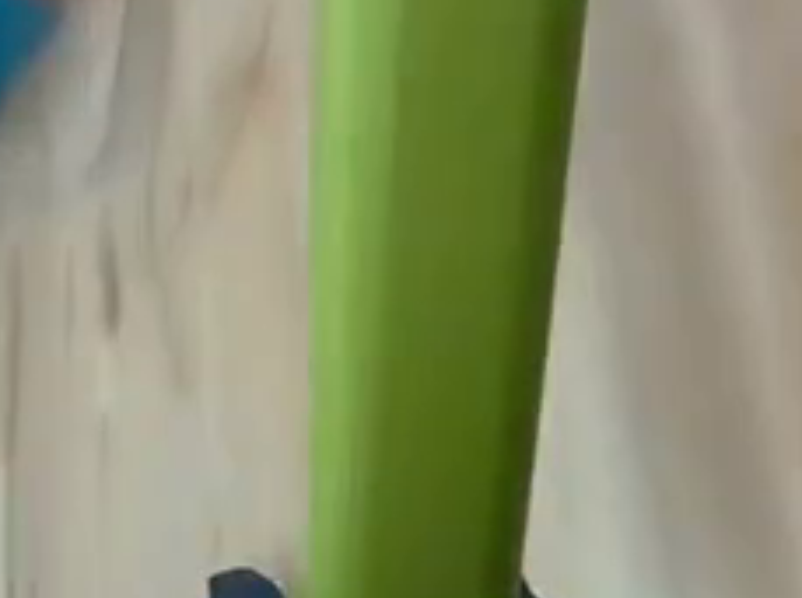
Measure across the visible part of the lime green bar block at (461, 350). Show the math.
True span ≈ 1.4 cm
Endpoints: (314, 344), (545, 354)
Span in pixels = √((545 - 314)² + (354 - 344)²) = 231 px
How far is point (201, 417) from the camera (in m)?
0.386
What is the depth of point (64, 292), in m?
0.434
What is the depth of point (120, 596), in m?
0.384
